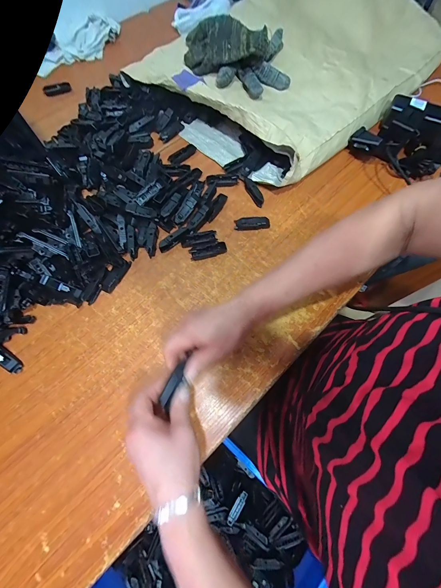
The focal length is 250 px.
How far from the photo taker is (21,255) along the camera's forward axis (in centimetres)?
41.2

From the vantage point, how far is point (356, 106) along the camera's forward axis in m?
0.517

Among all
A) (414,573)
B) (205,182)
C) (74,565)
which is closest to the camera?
(414,573)

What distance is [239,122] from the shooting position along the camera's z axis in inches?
19.48

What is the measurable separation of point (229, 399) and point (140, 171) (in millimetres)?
460

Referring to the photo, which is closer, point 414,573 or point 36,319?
point 414,573

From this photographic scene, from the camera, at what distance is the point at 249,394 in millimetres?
368

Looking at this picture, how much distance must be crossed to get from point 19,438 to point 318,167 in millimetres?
682

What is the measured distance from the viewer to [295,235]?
0.467m

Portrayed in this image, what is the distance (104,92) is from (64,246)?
1.372 feet

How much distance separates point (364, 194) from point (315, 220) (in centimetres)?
12.6

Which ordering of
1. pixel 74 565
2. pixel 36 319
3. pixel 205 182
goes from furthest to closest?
pixel 205 182 → pixel 36 319 → pixel 74 565

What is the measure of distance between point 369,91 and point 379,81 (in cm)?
5.4

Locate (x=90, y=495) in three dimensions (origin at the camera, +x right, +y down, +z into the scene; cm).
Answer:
(-17.0, 26.4, 32.3)

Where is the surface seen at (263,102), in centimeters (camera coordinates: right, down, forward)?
(9.4, -42.1, 54.4)

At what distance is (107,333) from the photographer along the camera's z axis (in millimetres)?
405

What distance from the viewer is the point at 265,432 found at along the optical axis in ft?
1.346

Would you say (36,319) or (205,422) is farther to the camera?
(36,319)

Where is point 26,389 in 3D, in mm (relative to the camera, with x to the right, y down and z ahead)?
(-292, 144, 373)

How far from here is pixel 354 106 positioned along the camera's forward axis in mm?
520

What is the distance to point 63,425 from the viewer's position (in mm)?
355

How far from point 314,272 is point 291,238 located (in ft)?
0.600

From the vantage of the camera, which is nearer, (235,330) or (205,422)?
(235,330)
